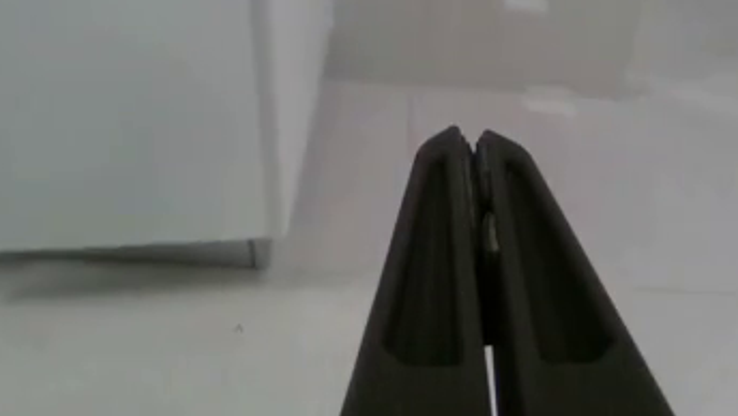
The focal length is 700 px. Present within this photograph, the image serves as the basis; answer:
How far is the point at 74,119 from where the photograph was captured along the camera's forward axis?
31.32 inches

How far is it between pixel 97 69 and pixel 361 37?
712 millimetres

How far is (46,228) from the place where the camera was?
3.031 ft

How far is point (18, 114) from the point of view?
790mm

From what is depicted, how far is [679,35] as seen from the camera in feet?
4.729

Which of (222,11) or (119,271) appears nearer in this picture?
(222,11)

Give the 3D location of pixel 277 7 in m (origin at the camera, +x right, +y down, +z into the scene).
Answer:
(-0.097, -0.211, 0.733)

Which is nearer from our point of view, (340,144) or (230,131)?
(230,131)

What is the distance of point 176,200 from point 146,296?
0.492 feet

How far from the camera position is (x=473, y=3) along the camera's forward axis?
4.336 ft

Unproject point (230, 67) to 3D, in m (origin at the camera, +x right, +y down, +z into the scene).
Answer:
(-0.148, -0.149, 0.745)

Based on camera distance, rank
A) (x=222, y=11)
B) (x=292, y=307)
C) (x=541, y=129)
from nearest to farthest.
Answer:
(x=222, y=11) < (x=292, y=307) < (x=541, y=129)

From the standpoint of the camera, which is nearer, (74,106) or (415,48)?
(74,106)

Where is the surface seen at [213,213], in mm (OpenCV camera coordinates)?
(-197, 7, 899)

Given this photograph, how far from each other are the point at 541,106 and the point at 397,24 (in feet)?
1.076

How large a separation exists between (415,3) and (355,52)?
0.163 metres

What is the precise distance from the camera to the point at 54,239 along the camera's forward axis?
3.064 ft

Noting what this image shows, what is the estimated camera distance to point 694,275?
992 millimetres

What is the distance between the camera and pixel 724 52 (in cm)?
140.0

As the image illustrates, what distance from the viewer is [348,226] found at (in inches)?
40.82

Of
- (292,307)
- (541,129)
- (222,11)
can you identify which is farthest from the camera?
(541,129)

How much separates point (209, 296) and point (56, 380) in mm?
199

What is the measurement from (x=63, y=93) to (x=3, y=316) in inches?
13.09
